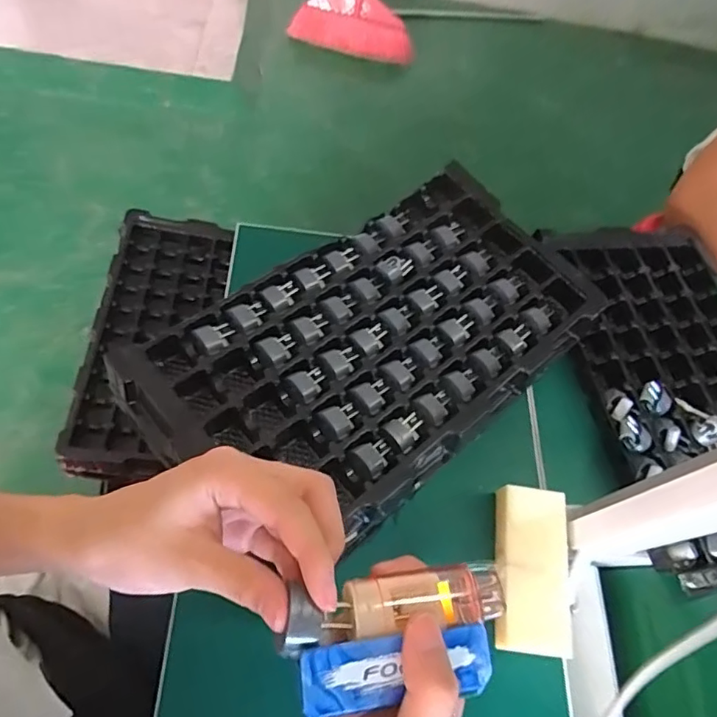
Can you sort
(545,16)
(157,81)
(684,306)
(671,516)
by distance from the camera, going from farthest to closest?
(545,16), (157,81), (684,306), (671,516)

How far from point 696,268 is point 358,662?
0.580 meters

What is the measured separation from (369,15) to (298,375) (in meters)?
1.984

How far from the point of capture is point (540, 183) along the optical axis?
6.967ft

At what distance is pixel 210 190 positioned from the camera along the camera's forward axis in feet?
5.499

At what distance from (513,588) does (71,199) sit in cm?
156.7

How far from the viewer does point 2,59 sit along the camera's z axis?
1707mm

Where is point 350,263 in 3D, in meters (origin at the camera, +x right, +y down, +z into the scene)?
(-0.007, -0.082, 0.470)

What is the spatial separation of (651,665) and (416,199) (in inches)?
15.59

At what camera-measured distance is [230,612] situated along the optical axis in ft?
1.330

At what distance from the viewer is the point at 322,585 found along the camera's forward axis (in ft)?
0.705

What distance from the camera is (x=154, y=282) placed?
2.472ft

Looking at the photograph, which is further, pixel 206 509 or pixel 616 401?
pixel 616 401

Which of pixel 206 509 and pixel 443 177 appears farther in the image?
pixel 443 177

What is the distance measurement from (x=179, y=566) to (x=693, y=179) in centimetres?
64.3

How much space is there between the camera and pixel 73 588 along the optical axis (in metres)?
0.478

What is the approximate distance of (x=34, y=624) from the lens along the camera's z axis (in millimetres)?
426

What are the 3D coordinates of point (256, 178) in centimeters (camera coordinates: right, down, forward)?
(-32.8, -58.0, 175.2)

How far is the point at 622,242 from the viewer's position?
1.916 feet

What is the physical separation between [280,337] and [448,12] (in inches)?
90.07

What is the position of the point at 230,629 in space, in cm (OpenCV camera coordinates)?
(-9.5, 20.1, 40.3)

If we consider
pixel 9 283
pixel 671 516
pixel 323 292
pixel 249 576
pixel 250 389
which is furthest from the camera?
pixel 9 283

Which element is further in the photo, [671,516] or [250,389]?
[250,389]
